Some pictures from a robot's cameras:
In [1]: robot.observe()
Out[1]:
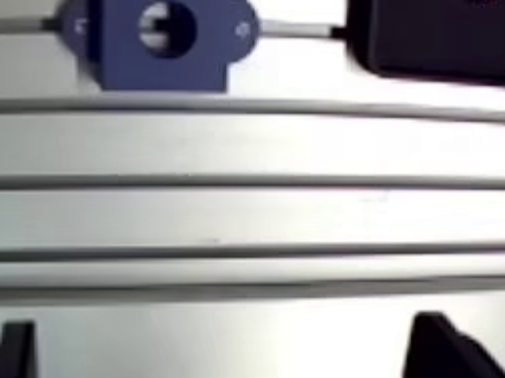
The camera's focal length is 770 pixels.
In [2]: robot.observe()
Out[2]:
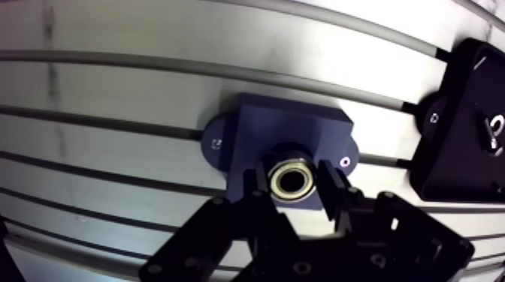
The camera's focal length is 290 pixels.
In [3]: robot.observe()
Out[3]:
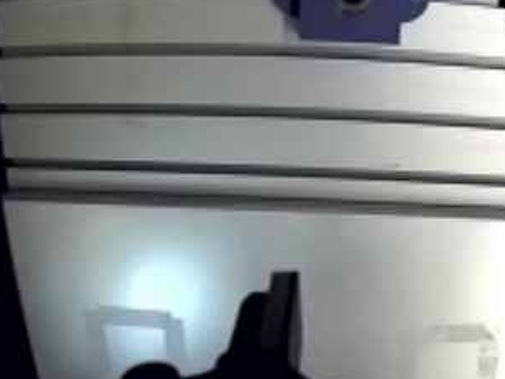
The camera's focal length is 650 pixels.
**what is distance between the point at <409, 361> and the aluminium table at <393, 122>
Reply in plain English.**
Straight-line distance, the point at <409, 361> to the aluminium table at <393, 122>: 9.0 inches.

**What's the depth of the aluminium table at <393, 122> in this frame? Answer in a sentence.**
The z-distance from the camera to the aluminium table at <393, 122> is 20.1 inches.

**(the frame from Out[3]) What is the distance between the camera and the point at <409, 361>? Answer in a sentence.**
The point at <409, 361> has a depth from the camera of 22.8 inches.

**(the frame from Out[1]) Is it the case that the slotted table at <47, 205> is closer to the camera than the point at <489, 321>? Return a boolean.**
true

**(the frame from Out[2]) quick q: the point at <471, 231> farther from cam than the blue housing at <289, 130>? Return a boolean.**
true

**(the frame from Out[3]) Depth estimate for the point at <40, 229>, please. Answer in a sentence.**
The point at <40, 229> sits 22.3 inches from the camera.

